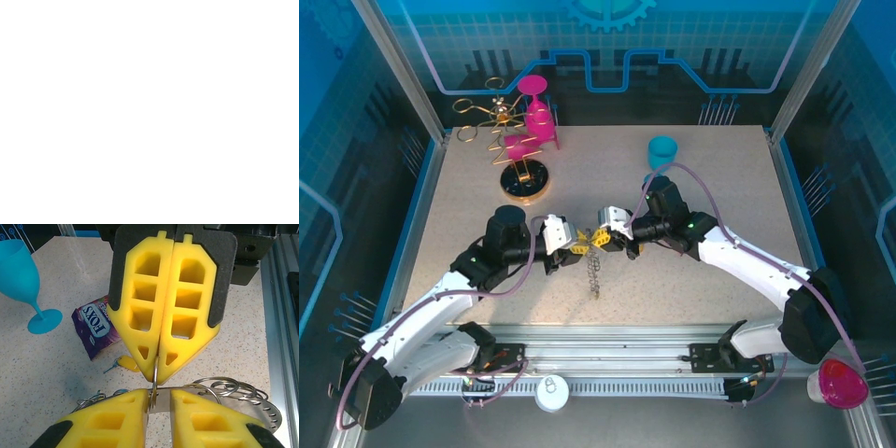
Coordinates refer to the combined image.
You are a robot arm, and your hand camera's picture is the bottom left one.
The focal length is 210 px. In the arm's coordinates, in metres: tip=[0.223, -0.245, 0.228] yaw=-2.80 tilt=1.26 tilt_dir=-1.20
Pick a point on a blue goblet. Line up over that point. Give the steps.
Blue goblet: at (13, 275)
Spot straight below the gripper: (158, 400)
Gap right in the image ≈ -0.245 m
Gap up in the image ≈ 0.249 m
Image right, in the arm's axes = (cos(yaw), sin(yaw)) = (cos(-2.80), sin(-2.80)) = (-0.942, -0.335)
Image up, in the arm's axes = (-sin(yaw), cos(yaw)) = (0.335, -0.942)
Move = gap right × image right + gap up × image up = -0.245 × (-0.942, -0.335) + 0.249 × (0.335, -0.942) = (0.314, -0.152) m
Target = tip + move = (0.223, -0.245) + (0.314, -0.152) = (0.537, -0.397) m
Distance to move = √(0.314² + (-0.152)²) = 0.349 m
Lined up before moving (within 0.02 m)? 0.349 ≥ 0.02, so no
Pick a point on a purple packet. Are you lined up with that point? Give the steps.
Purple packet: at (94, 324)
Spot straight below the gripper: (158, 400)
Gap right in the image ≈ -0.143 m
Gap up in the image ≈ 0.240 m
Image right, in the arm's axes = (cos(yaw), sin(yaw)) = (cos(-2.80), sin(-2.80)) = (-0.942, -0.335)
Image up, in the arm's axes = (-sin(yaw), cos(yaw)) = (0.335, -0.942)
Move = gap right × image right + gap up × image up = -0.143 × (-0.942, -0.335) + 0.240 × (0.335, -0.942) = (0.215, -0.178) m
Target = tip + move = (0.223, -0.245) + (0.215, -0.178) = (0.438, -0.423) m
Distance to move = √(0.215² + (-0.178)²) = 0.279 m
Lined up (within 0.02 m)? 0.279 ≥ 0.02, so no
